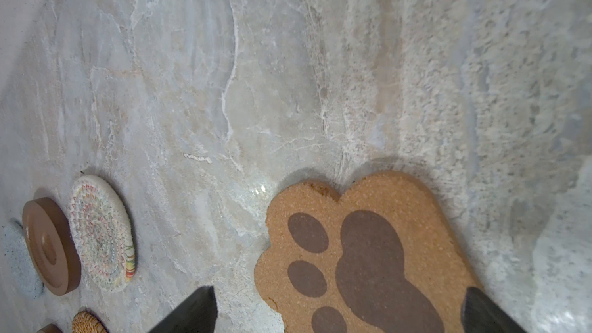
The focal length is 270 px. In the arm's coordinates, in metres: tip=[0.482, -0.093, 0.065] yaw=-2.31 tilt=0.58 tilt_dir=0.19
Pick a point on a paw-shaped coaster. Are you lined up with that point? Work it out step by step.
Paw-shaped coaster: at (365, 276)
Where the gripper would land: (366, 252)
Gap right in the image: about -0.001 m
Gap up in the image: about -0.013 m
Image right, in the arm's axes = (cos(yaw), sin(yaw)) = (cos(-2.31), sin(-2.31)) = (-0.674, -0.739)
Image up, in the arm's axes = (-sin(yaw), cos(yaw)) = (0.739, -0.674)
Move = gap right * image right + gap up * image up = -0.001 * (-0.674, -0.739) + (-0.013) * (0.739, -0.674) = (-0.009, 0.010) m
Goal = tip + move = (0.482, -0.093) + (-0.009, 0.010) = (0.473, -0.083) m
Distance to move = sqrt((-0.009)^2 + 0.010^2) = 0.013 m
Lined up (within 0.02 m)? 0.013 < 0.02, so yes
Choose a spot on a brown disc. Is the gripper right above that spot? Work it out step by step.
Brown disc: at (53, 255)
Where the gripper would land: (366, 252)
Gap right in the image: about -0.389 m
Gap up in the image: about -0.093 m
Image right, in the arm's axes = (cos(yaw), sin(yaw)) = (cos(-2.31), sin(-2.31)) = (-0.674, -0.739)
Image up, in the arm's axes = (-sin(yaw), cos(yaw)) = (0.739, -0.674)
Move = gap right * image right + gap up * image up = -0.389 * (-0.674, -0.739) + (-0.093) * (0.739, -0.674) = (0.193, 0.350) m
Goal = tip + move = (0.482, -0.093) + (0.193, 0.350) = (0.675, 0.257) m
Distance to move = sqrt(0.193^2 + 0.350^2) = 0.400 m
Lined up (within 0.02 m)? 0.400 >= 0.02, so no
